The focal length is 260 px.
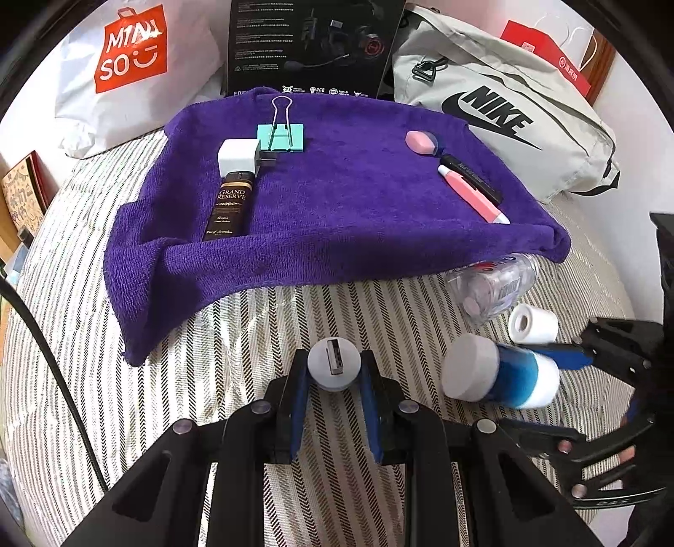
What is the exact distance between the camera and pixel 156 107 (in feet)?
0.60

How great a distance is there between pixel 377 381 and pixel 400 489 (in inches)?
2.67

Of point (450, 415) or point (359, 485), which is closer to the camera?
point (359, 485)

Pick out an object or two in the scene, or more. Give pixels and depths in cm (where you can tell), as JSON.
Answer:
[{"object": "black box", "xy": [311, 46]}, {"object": "white charger", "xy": [238, 155], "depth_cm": 15.9}, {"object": "white shopping bag", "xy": [127, 71]}, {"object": "grey Nike bag", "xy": [506, 113], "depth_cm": 21.8}, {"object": "black pen", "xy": [472, 176], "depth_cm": 22.3}, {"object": "striped bedspread", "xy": [253, 327], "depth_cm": 13.2}]

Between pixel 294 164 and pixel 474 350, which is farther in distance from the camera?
pixel 294 164

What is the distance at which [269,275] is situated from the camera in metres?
0.13

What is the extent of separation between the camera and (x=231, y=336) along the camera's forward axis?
128mm

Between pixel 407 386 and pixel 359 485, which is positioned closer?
pixel 359 485

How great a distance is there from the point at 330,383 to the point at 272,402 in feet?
0.09

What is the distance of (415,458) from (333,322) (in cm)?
9.2

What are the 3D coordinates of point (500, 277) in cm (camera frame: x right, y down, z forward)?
(10.0, -0.9, 13.2)

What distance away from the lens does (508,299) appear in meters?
0.14

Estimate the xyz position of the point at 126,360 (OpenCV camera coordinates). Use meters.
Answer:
(-0.099, 0.033, 0.091)

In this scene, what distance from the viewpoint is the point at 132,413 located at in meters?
0.10

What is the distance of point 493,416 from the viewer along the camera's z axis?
0.12m

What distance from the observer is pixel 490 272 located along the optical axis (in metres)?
0.13

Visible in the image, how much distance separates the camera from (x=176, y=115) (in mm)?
180

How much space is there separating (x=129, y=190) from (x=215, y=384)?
194 millimetres
